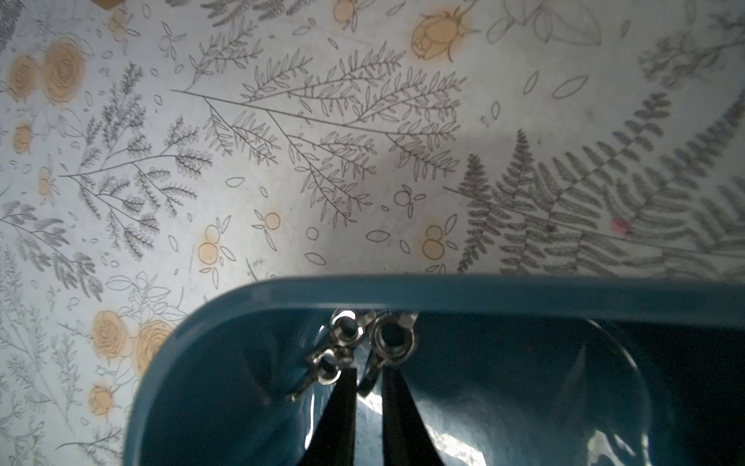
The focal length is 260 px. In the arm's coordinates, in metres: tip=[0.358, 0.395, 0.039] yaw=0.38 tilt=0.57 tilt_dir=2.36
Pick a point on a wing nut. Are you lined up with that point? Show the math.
Wing nut: pixel (388, 339)
Spot straight below the gripper: (370, 382)
Gap right in the picture ≈ 0.004 m
Gap up in the picture ≈ 0.010 m
Picture right, in the arm's axes = (cos(yaw), sin(yaw)) = (cos(0.38), sin(0.38)) = (0.929, 0.371)
Picture up, in the arm's axes = (-sin(yaw), cos(yaw)) = (-0.371, 0.929)
Move = gap right × picture right + gap up × picture up = 0.004 × (0.929, 0.371) + 0.010 × (-0.371, 0.929) = (0.000, 0.011) m
Goal = tip + move = (0.358, 0.395) + (0.000, 0.011) = (0.358, 0.406) m
Distance to move = √(0.000² + 0.011²) = 0.011 m
Lined up (within 0.02 m)? 0.011 < 0.02, so yes
